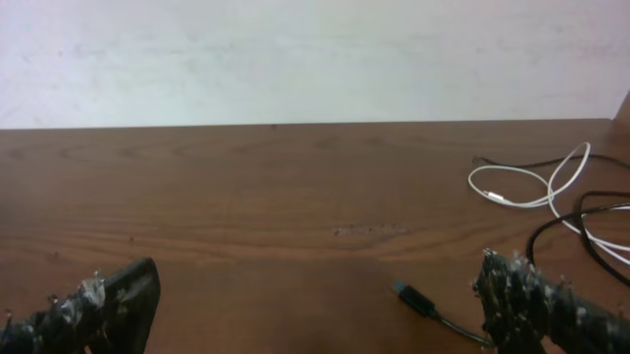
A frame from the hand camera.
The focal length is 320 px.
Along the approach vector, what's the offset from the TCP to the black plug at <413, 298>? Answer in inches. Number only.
5.4
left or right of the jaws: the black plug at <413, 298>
right
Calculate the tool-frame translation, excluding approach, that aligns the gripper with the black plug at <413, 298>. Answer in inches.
right by 3.4; down by 5.5
